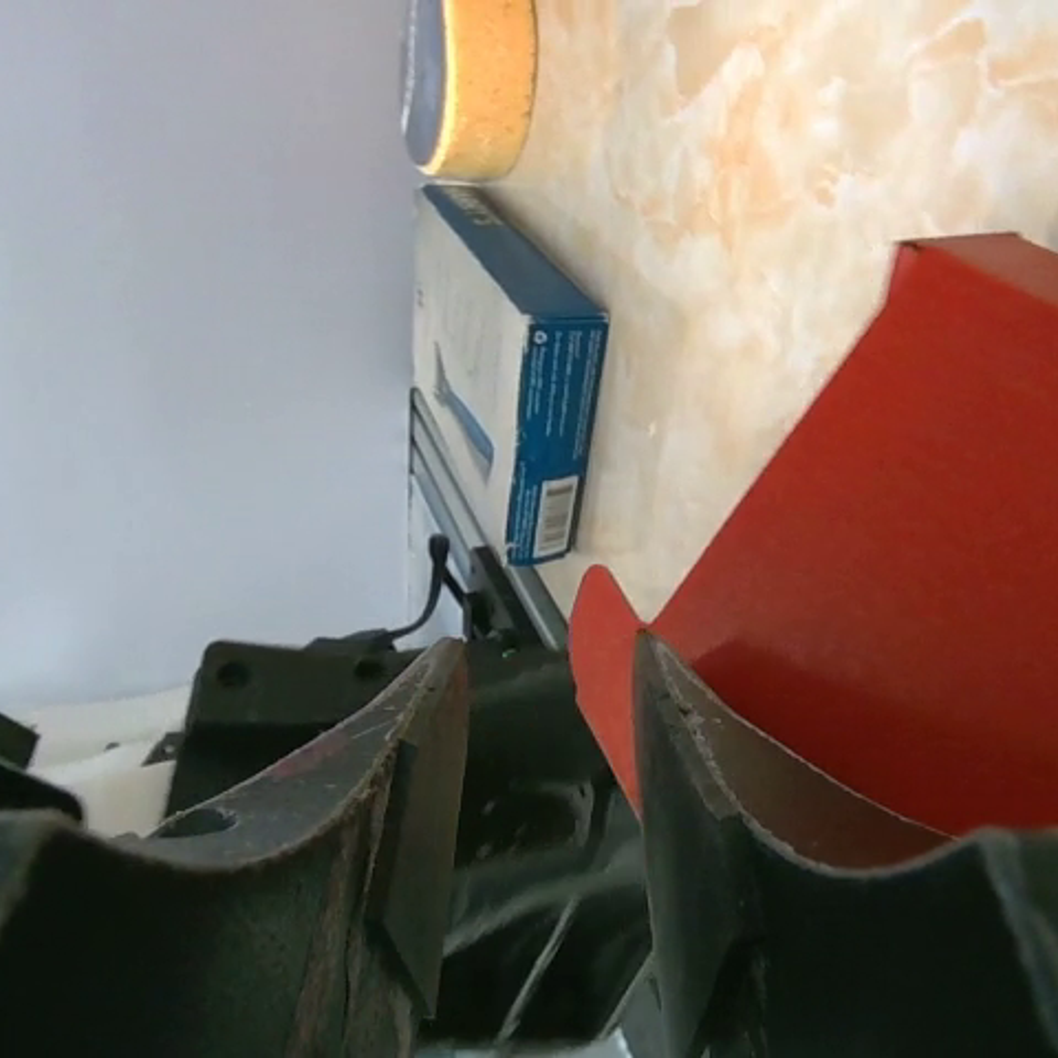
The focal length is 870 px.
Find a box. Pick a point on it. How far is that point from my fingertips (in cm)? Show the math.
Where the fingertips would meet: pixel (551, 653), depth ~ 14.9 cm
Box: pixel (512, 340), depth ~ 32.8 cm
Ahead = object depth - fingertip depth = 32.8 - 14.9 = 17.9 cm
Right of the fingertips ~ -1.9 cm
Down from the fingertips ~ -9.4 cm
Straight-line distance = sqrt(ahead**2 + right**2 + down**2) = sqrt(17.9**2 + (-1.9)**2 + (-9.4)**2) = 20.3 cm
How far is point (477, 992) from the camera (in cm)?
18.4
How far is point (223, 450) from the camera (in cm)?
65.3
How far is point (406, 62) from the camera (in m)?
0.418
